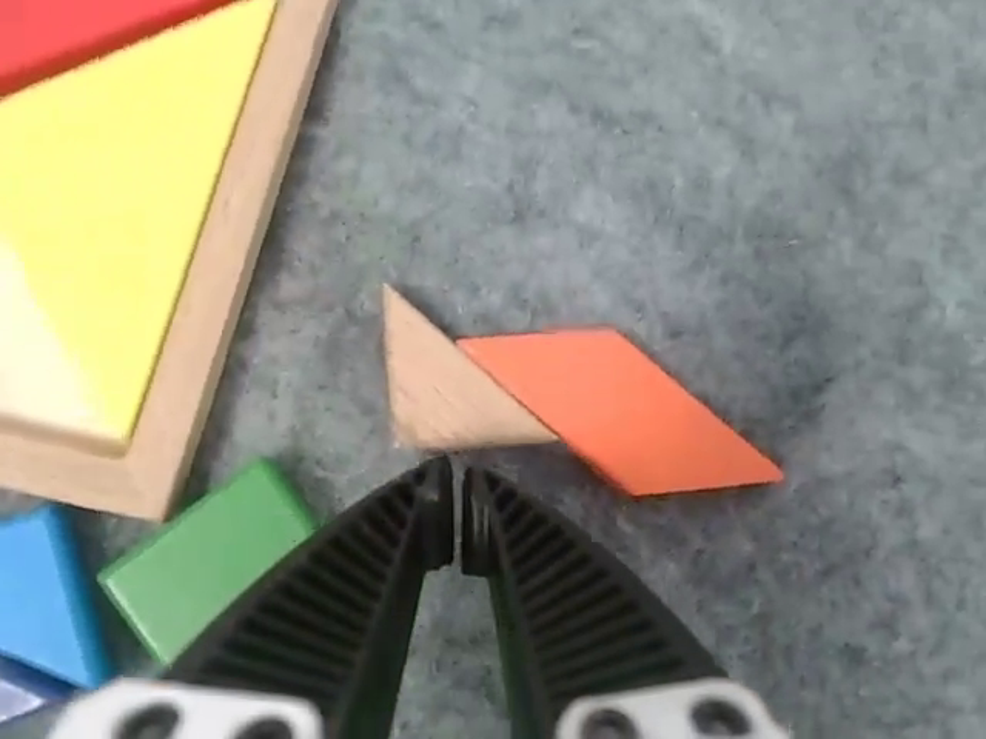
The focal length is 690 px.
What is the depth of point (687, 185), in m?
0.17
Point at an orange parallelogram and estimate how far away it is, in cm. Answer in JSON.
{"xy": [617, 410], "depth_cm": 14.5}
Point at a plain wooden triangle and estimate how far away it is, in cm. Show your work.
Position in the image: (430, 394)
Opposite edges: (396, 443), (472, 360)
Size in the image = sqrt((472 - 396)^2 + (443 - 360)^2) = 113 px
Actual size: about 2.3 cm
Distance = focal length * actual size / size in the image = 690 * 2.3 / 113 = 14.0 cm
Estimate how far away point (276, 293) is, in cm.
14.5
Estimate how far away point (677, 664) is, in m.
0.08
